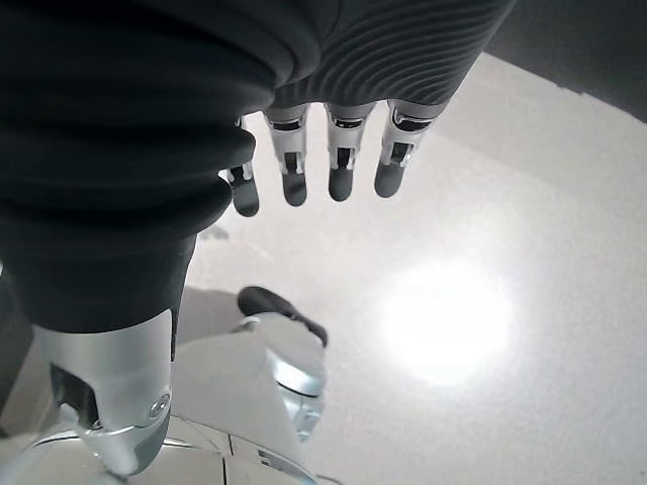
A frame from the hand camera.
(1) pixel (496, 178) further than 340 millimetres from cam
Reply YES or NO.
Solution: YES
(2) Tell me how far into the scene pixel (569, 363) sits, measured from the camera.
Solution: 567 millimetres
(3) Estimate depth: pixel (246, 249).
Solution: 604 millimetres
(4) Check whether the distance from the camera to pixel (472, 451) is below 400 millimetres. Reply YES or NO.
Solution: NO
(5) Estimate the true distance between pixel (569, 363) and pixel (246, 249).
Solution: 633 millimetres
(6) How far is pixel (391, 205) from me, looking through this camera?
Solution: 590 millimetres
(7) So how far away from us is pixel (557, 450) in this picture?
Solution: 561 millimetres
